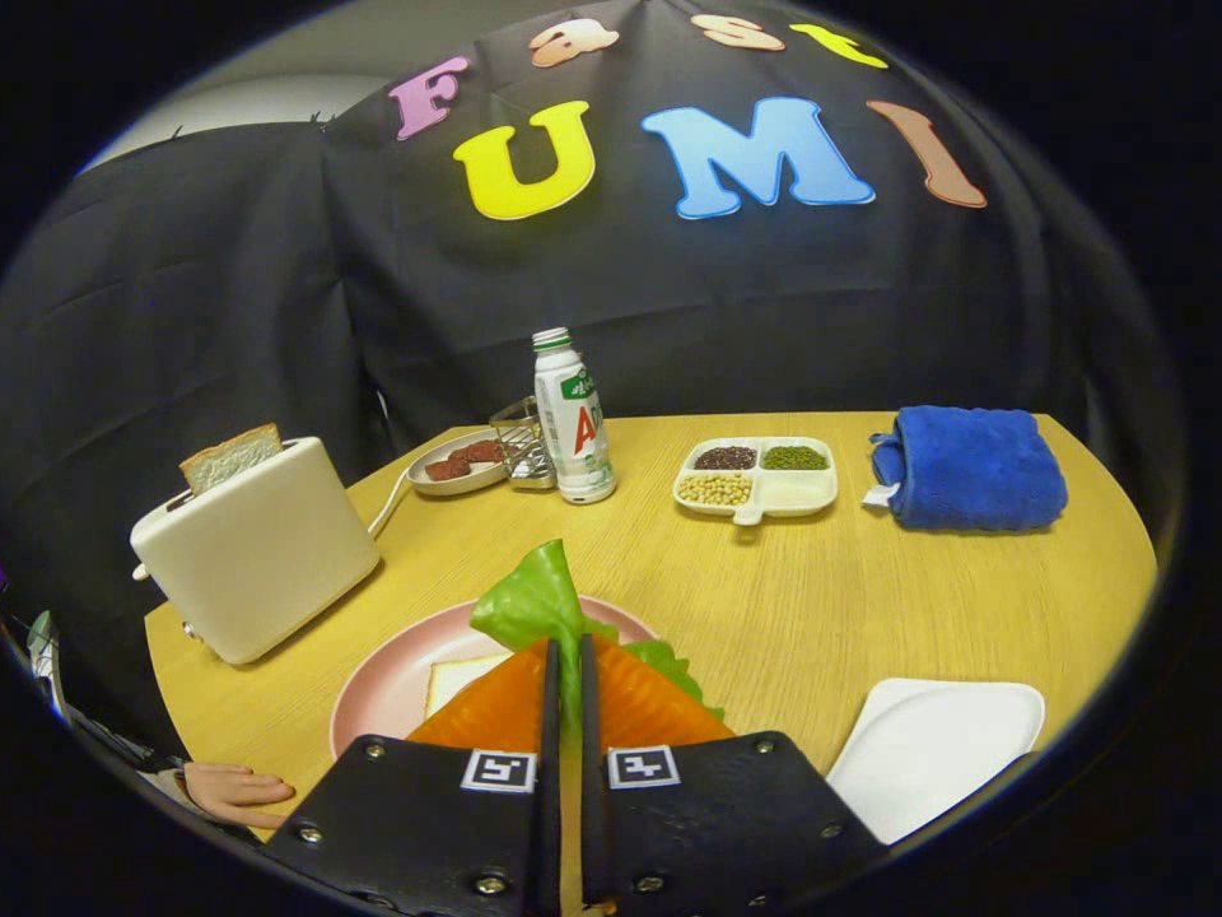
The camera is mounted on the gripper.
Planning a pinch grasp: is the bottle narrower than the 2 inches finger gap?
A: No
B: Yes

A: No

how far away is the bottle from the camera in this shot
A: 9 inches
B: 6 inches
C: 3 inches
D: 15 inches

D: 15 inches

Tell me how far it is between the bottle @ column 564, row 386 and the toaster @ column 259, row 549.
A: 13 inches
B: 18 inches

A: 13 inches

